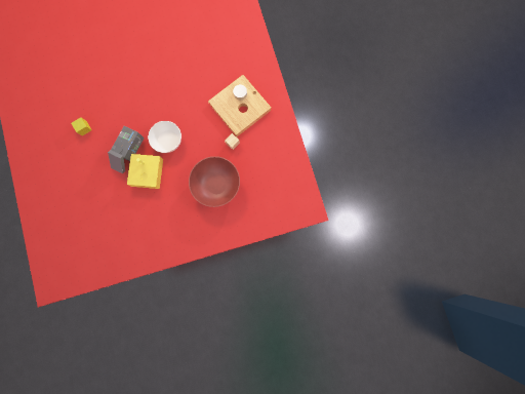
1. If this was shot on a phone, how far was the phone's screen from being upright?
82 deg
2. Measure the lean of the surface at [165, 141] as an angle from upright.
90 deg
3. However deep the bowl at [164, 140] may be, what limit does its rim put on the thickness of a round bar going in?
109 mm
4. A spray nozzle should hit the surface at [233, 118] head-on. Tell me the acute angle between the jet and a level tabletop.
89 deg
